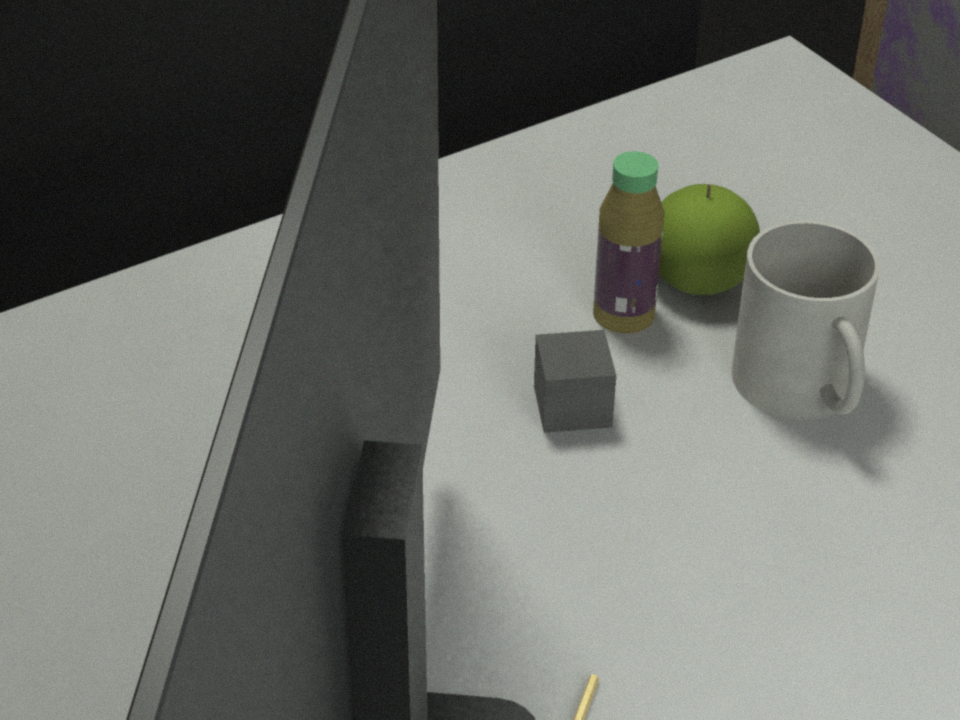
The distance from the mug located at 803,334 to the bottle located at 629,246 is 13.7 cm.
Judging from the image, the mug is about 13.2 cm long.
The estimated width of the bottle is 4.3 cm.
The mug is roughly 8.2 cm across.
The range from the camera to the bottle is 118.7 cm.
